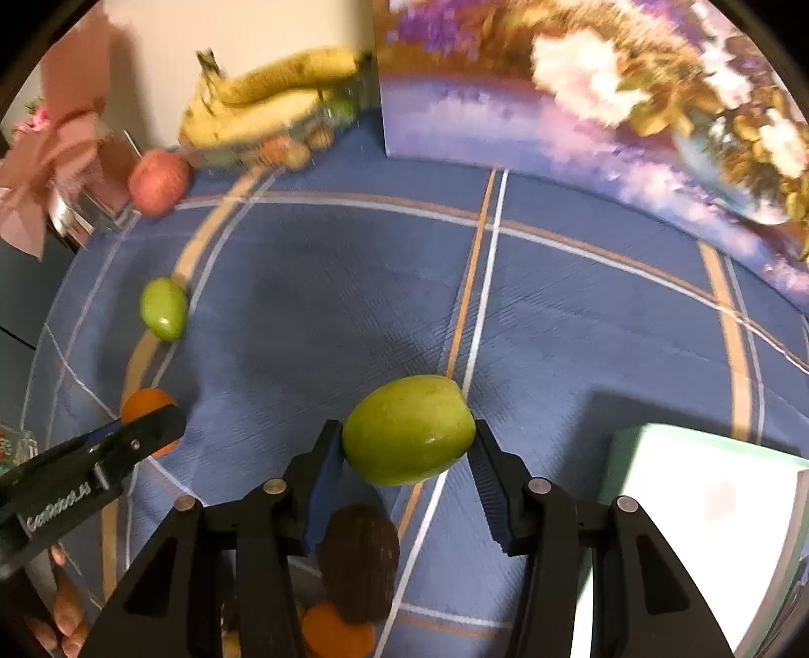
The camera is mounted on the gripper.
Compared with the dark brown wrinkled fruit at (358, 551), is the orange at (144, 401) on the right or the left in the picture? left
Is the green fruit at (414, 425) too wide to fit between gripper fingers that open to 60 mm? (yes/no) no
For the orange at (144, 401) to end up at the green fruit at (414, 425), does it shift right or left? right
The dark brown wrinkled fruit at (358, 551) doesn't move. Which direction in the frame, up or down, does the green fruit at (414, 425) have to travel to reach it? down
Up or down: where is the dark brown wrinkled fruit at (358, 551) in the image relative to the orange at (144, 401)? down
